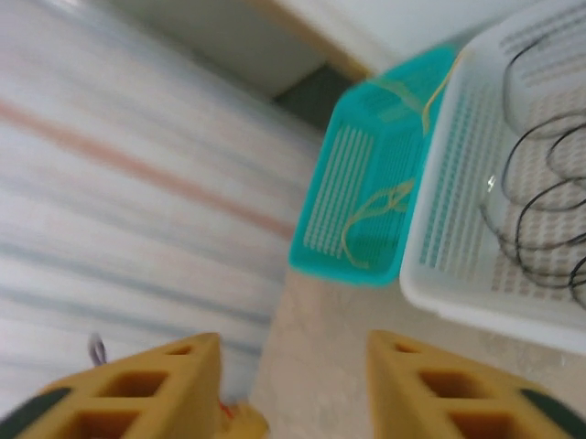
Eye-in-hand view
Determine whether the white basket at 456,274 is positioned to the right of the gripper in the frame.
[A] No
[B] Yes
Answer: B
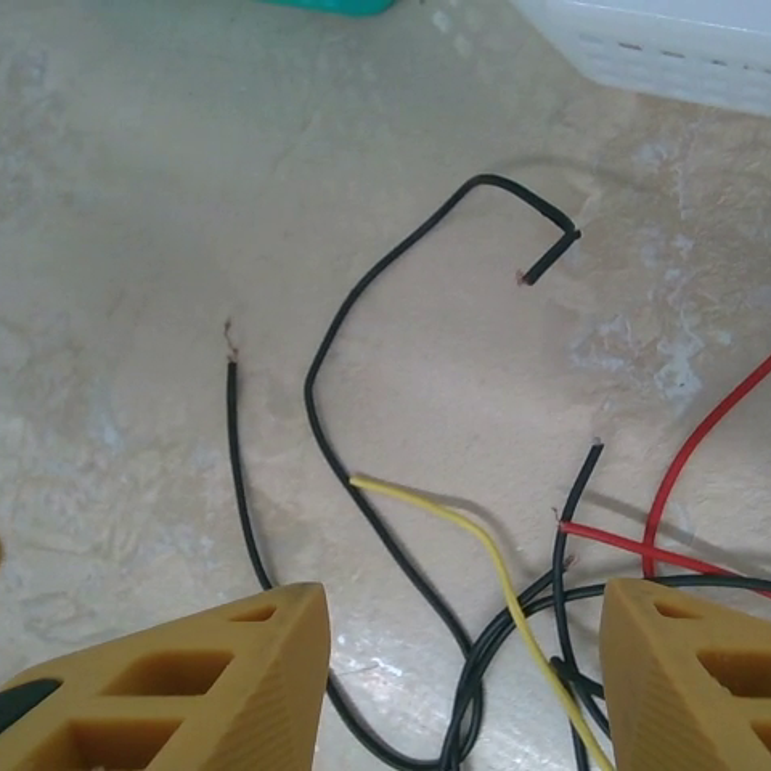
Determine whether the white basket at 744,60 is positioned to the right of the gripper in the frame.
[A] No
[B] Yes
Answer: B
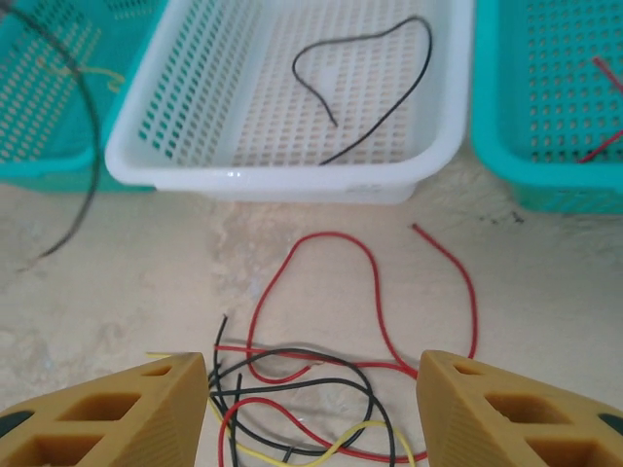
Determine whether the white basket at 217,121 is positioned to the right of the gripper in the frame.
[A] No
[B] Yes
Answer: A
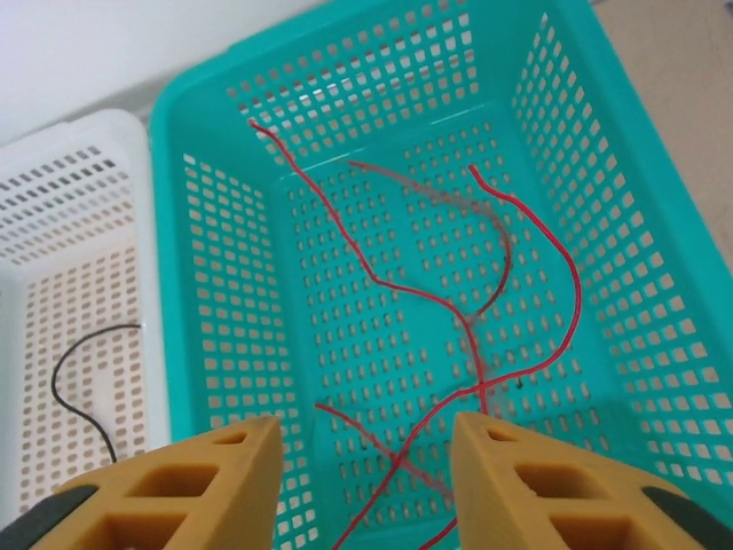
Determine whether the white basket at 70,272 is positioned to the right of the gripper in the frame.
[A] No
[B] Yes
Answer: A
